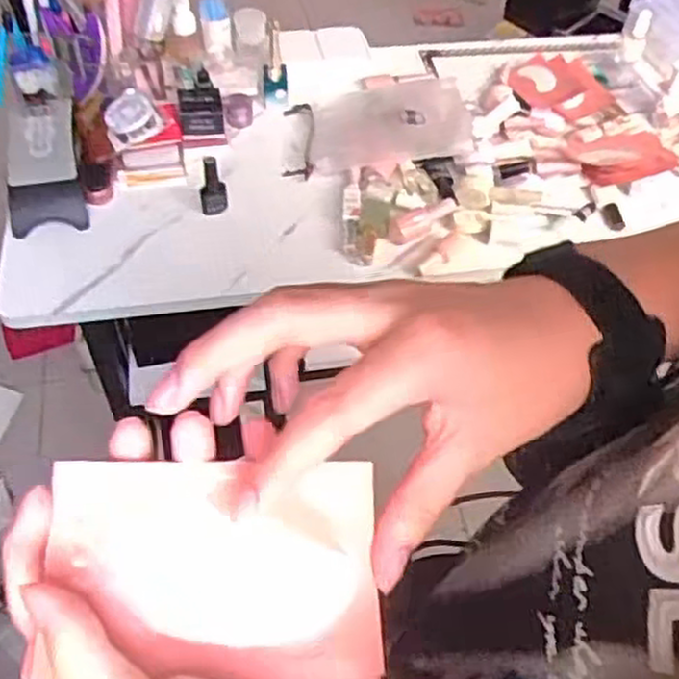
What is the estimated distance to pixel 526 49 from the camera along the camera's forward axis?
1.056 m

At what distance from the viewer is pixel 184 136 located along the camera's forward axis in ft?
2.877

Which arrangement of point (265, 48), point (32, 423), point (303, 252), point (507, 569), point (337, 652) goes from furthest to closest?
point (32, 423) > point (265, 48) > point (303, 252) > point (507, 569) > point (337, 652)

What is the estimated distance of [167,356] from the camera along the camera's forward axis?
3.102ft

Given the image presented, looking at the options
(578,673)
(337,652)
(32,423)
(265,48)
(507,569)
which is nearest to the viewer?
(337,652)

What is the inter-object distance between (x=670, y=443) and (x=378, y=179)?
0.635m

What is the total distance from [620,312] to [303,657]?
0.577ft

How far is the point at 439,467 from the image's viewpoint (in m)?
0.265

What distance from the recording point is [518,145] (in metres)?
0.905

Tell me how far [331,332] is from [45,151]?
0.679 metres

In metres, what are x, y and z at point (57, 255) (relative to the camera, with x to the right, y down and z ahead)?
(-0.297, -0.089, 0.799)

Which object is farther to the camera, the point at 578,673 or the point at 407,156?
the point at 407,156

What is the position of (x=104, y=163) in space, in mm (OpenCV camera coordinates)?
(-263, -198, 845)

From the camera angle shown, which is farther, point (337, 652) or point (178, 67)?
point (178, 67)

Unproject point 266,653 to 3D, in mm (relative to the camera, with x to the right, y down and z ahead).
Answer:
(-23, 99, 244)

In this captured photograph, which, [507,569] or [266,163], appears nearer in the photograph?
[507,569]

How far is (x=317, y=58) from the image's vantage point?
0.980m

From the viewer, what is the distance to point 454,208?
33.54 inches

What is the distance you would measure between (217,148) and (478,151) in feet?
1.013

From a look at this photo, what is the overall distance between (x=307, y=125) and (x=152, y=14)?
0.221 meters

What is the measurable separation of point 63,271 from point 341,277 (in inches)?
11.31

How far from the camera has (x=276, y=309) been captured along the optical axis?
0.243m

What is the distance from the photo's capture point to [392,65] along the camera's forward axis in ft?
3.481
